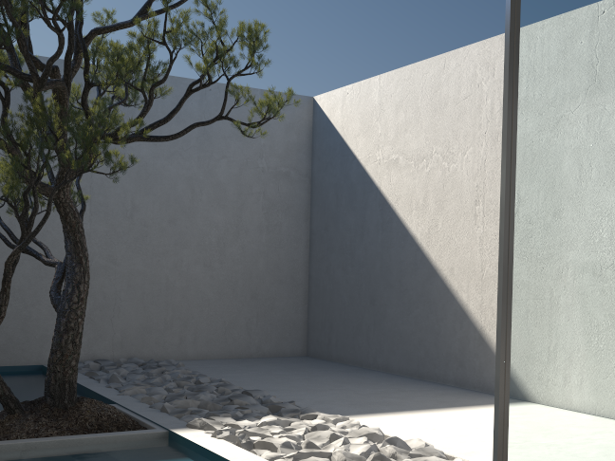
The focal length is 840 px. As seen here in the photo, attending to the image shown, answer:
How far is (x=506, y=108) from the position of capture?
2569 mm

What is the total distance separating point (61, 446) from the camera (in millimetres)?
4392

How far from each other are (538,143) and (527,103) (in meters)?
0.13

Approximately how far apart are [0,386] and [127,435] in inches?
29.1

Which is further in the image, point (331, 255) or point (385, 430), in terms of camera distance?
point (331, 255)

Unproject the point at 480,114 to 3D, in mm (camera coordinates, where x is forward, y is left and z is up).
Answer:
(6612, -1362, 912)

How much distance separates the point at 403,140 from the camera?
7.51 metres

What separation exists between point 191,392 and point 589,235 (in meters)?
3.77

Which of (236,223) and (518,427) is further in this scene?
(236,223)

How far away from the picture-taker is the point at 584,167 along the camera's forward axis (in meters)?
2.74

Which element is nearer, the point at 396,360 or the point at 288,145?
the point at 396,360

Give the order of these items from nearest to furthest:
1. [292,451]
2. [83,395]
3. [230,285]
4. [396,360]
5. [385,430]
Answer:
1. [292,451]
2. [385,430]
3. [83,395]
4. [396,360]
5. [230,285]

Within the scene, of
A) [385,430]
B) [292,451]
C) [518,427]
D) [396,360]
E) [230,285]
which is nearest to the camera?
[518,427]

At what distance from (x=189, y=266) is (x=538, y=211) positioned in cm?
597

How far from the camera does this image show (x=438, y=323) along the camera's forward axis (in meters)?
6.93

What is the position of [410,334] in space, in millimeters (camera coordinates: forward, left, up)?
(7271, -900, -908)

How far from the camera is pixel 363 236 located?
26.3ft

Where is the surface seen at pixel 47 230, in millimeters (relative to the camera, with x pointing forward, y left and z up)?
(7647, 2324, -1)

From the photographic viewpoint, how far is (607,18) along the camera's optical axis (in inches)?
110

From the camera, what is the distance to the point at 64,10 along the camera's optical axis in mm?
3707

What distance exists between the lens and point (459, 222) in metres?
6.76

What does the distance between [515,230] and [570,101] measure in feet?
1.59

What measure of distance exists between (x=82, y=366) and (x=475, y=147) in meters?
3.84
